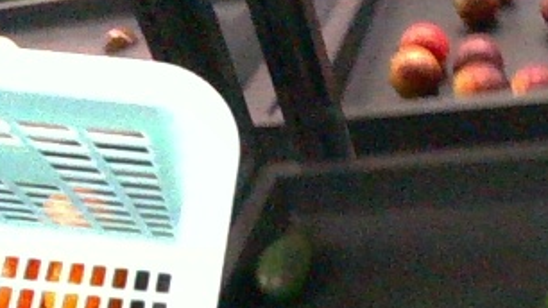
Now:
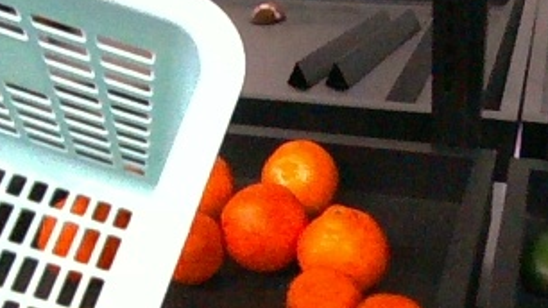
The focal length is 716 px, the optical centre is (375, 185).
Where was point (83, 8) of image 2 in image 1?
[61, 106]
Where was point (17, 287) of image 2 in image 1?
out of view
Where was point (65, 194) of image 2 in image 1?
[103, 270]
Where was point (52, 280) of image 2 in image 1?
out of view
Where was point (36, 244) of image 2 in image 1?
out of view
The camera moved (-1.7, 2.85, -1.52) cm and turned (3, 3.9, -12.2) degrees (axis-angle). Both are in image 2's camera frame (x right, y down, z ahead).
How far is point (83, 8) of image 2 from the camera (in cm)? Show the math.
Match in image 1: (61, 106)
Lens distortion: small
Corrected for the turn = (61, 106) rotated by (-3, -3.9, 12.2) degrees = (25, 70)
Shift in y = 70 − 8 = 62 px
Pixels from centre = 70 − 185 = -115 px
Depth = (focal length × move down − pixels from centre × move ahead) / shift = (716 × 2.85 − (-115) × (-1.52)) / 62 = (2040.6 − 174.8) / 62 = 1865.8 / 62 = 30.1 cm
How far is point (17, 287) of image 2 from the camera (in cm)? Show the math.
Match in image 1: out of view, so can't triangulate
Estimated depth ≈ 43.9 cm
